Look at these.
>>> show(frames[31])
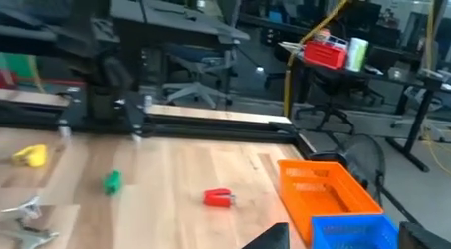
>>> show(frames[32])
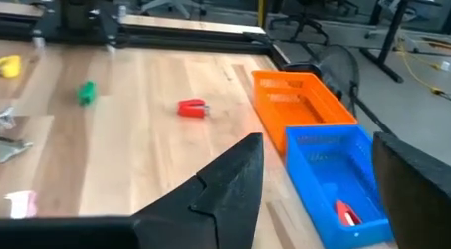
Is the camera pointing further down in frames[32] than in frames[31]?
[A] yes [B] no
A
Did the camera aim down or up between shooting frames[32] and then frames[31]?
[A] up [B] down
A
